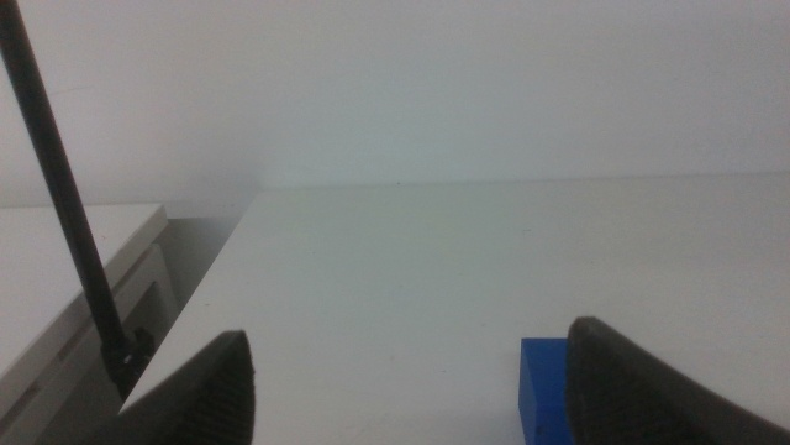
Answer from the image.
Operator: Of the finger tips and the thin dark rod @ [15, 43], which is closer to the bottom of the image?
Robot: The finger tips are closer to the bottom edge than the thin dark rod @ [15, 43].
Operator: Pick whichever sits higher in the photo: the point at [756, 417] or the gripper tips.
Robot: In the photo, the gripper tips appear higher than the point at [756, 417].
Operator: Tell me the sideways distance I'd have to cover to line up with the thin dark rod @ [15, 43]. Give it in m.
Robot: Roughly 0.252 m left for the thin dark rod @ [15, 43].
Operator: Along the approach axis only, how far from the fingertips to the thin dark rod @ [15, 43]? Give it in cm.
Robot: 28.9 cm more.
